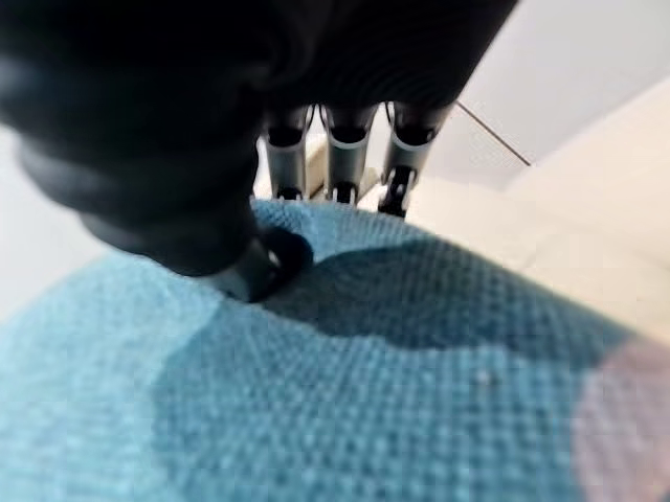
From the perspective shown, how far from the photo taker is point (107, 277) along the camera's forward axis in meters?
0.12

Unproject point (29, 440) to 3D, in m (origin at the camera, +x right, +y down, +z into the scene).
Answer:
(-0.069, 0.042, 0.078)

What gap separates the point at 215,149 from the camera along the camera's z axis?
58 mm

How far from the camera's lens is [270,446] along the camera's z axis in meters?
0.06

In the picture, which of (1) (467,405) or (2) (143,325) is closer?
(1) (467,405)

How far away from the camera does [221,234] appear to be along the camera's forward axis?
0.246ft

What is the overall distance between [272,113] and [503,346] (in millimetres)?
122

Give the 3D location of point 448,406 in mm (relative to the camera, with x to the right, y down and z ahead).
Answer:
(25, 27, 63)

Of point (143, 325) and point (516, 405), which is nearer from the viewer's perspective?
point (516, 405)

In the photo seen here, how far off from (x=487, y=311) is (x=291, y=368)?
0.05 m

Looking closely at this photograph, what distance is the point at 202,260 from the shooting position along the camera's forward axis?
0.08 m

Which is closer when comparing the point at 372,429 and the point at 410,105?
the point at 372,429

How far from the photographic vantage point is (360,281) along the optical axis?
0.311 feet

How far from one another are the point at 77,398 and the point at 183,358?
27 millimetres

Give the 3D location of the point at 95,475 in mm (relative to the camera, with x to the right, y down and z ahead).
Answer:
(-47, 44, 69)

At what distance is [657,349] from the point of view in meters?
0.07

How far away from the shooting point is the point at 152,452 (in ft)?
0.23

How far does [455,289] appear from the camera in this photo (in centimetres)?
8.5

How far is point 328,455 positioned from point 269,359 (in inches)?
1.09

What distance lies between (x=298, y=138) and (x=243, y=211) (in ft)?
0.29

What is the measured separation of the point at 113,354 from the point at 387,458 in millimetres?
81
